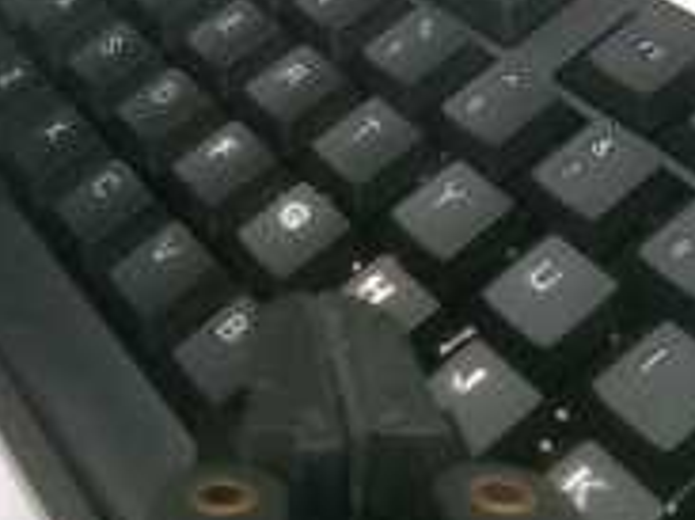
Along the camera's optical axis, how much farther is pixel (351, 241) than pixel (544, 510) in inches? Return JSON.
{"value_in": 2.3}
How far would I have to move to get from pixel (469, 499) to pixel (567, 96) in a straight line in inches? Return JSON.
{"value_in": 3.3}
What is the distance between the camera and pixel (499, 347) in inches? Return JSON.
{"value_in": 4.6}
